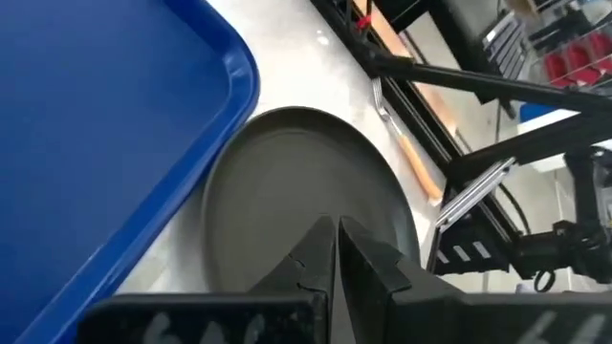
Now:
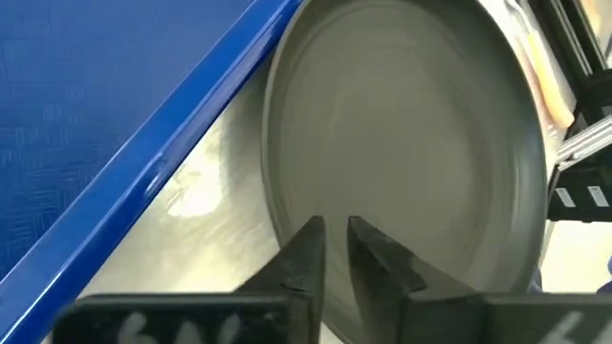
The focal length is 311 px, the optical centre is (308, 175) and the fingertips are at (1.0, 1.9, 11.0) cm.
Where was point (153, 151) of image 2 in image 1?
[120, 251]
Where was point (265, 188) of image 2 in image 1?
[202, 257]
